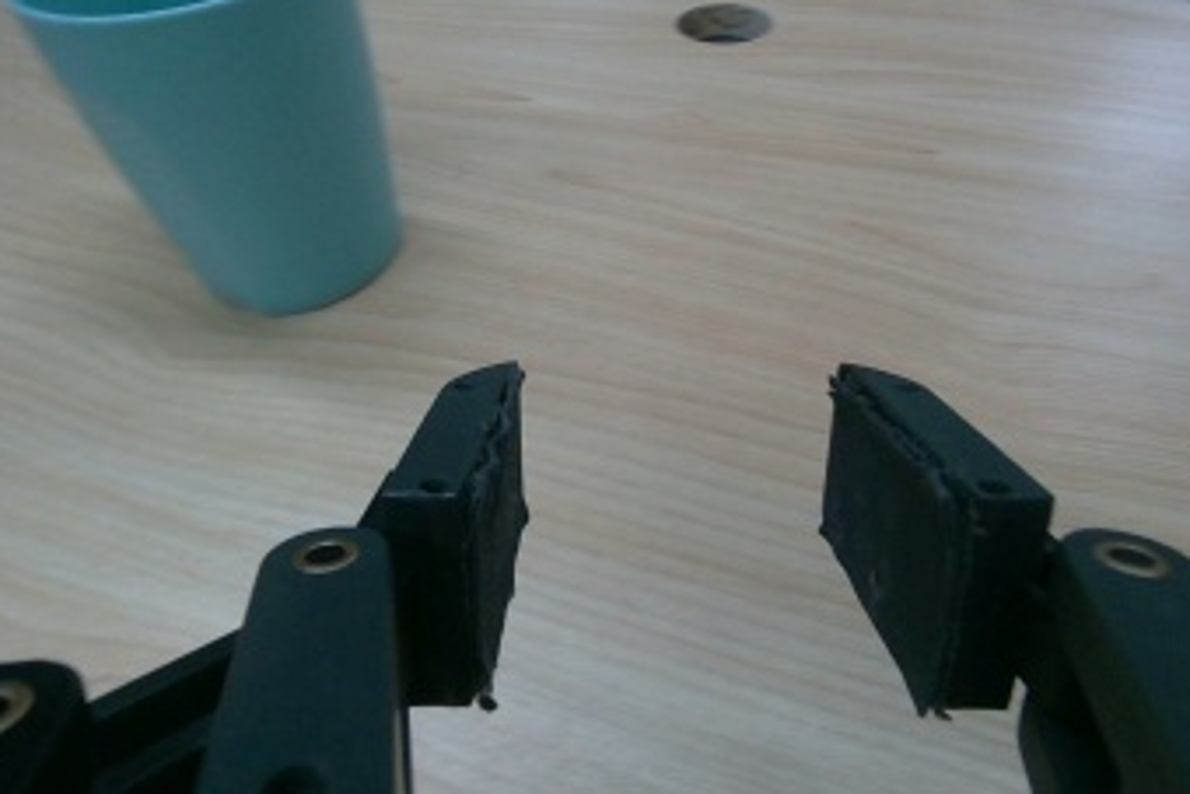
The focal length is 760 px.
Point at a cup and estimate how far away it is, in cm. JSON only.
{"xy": [201, 50], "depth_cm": 18.3}
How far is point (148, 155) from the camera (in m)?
0.207
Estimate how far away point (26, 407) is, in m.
0.231
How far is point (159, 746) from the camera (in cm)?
6.1
